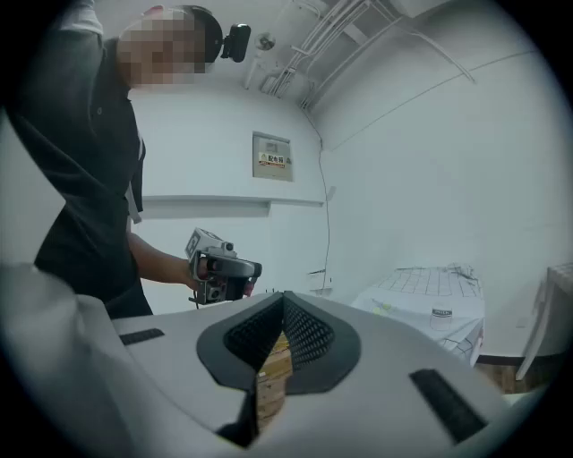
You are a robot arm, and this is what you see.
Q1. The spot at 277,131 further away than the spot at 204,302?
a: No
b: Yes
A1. b

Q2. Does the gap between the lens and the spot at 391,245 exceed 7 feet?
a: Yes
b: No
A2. b

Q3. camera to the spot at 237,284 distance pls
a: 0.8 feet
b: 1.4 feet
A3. a

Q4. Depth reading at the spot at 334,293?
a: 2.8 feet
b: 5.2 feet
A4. b

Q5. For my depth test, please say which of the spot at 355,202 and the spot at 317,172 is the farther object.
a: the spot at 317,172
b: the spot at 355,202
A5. a

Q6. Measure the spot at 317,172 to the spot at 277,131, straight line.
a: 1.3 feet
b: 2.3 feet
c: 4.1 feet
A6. b

